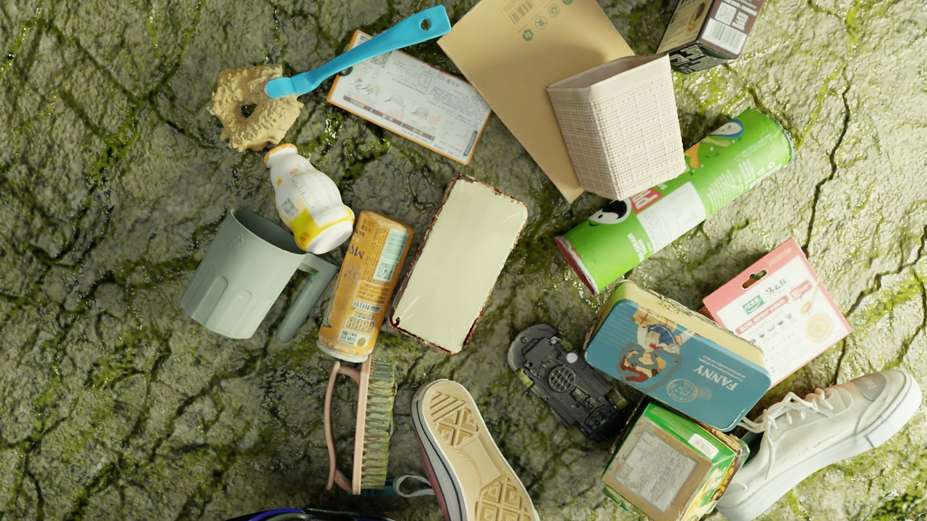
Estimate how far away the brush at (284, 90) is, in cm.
62.0
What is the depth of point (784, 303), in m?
0.680
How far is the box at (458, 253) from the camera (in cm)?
66.1
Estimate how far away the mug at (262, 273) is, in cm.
66.1
